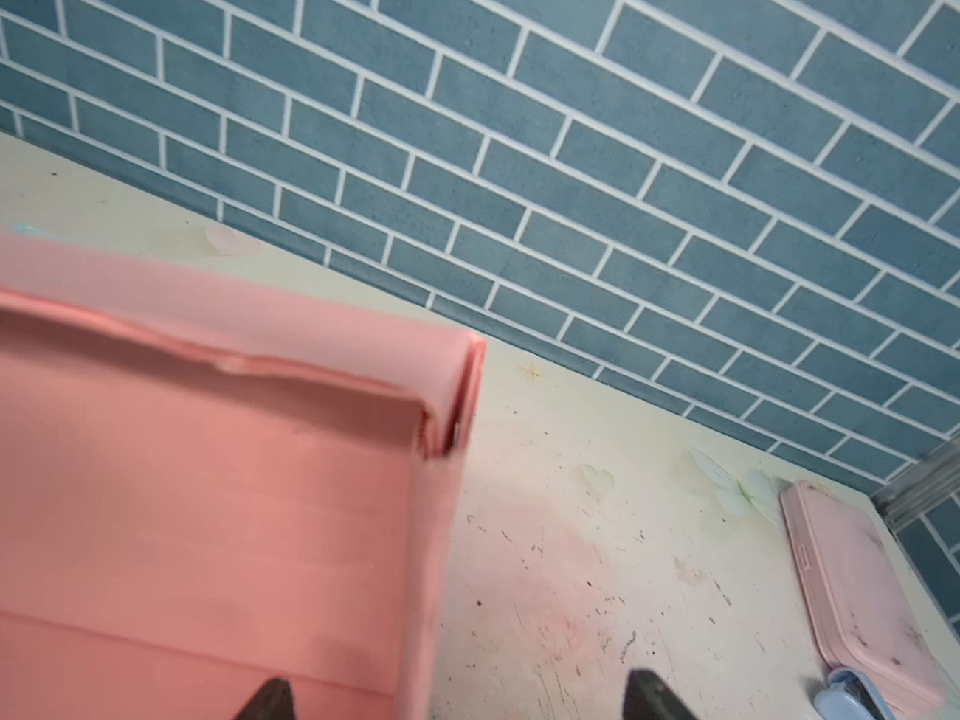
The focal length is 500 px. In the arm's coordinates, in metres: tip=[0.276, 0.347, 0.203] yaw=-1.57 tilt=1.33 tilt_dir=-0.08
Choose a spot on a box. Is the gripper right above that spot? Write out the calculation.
Box: at (83, 432)
Going straight down, the gripper lands: below the picture
Error right in the picture ≈ -0.088 m
Error up in the picture ≈ 0.050 m
Picture right, in the arm's axes = (cos(yaw), sin(yaw)) = (cos(-1.57), sin(-1.57)) = (0.001, -1.000)
Picture up, in the arm's axes = (-sin(yaw), cos(yaw)) = (1.000, 0.001)
Move = error right · picture right + error up · picture up = -0.088 · (0.001, -1.000) + 0.050 · (1.000, 0.001) = (0.050, 0.088) m
Goal = tip + move = (0.276, 0.347) + (0.050, 0.088) = (0.326, 0.435) m
Distance to move = √(0.050² + 0.088²) = 0.101 m
Lined up (within 0.02 m)? 0.101 ≥ 0.02, so no
